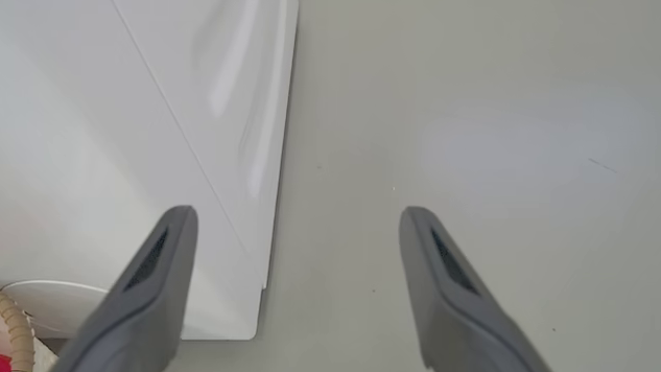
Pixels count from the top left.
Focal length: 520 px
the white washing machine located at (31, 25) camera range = 15.6 centimetres
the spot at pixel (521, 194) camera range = 46.2 centimetres
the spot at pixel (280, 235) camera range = 47.1 centimetres
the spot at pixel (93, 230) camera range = 25.5 centimetres
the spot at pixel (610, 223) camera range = 43.2 centimetres
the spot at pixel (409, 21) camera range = 63.7 centimetres
